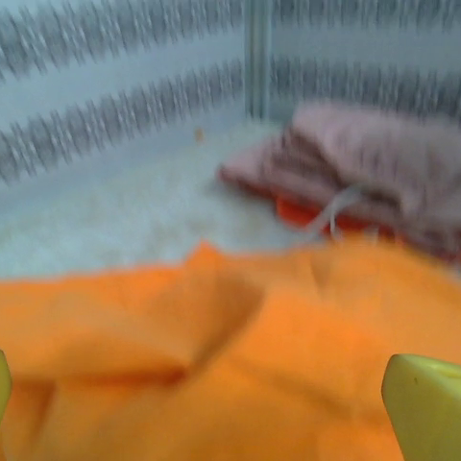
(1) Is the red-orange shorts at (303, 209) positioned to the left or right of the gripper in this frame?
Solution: right
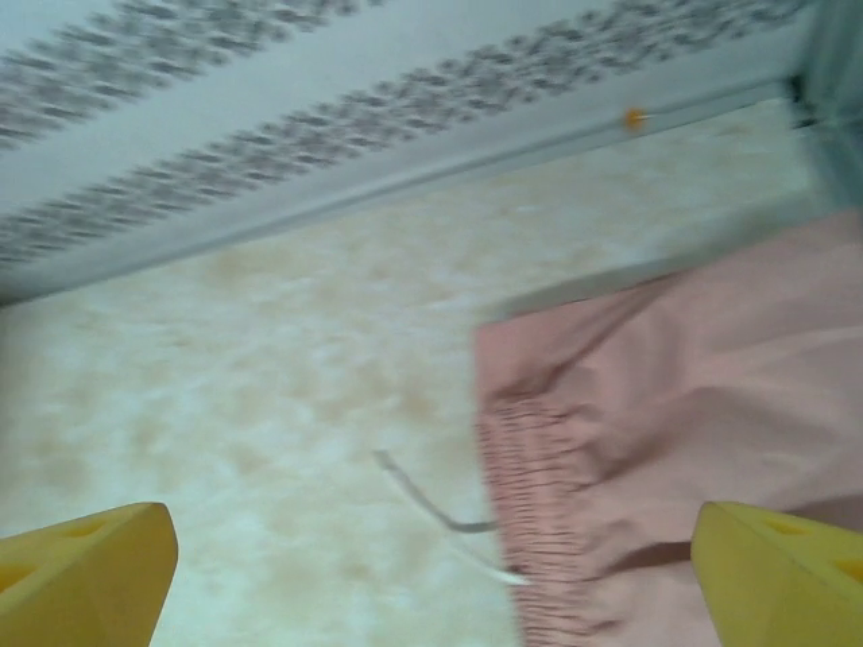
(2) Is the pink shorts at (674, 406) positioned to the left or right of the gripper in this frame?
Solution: right
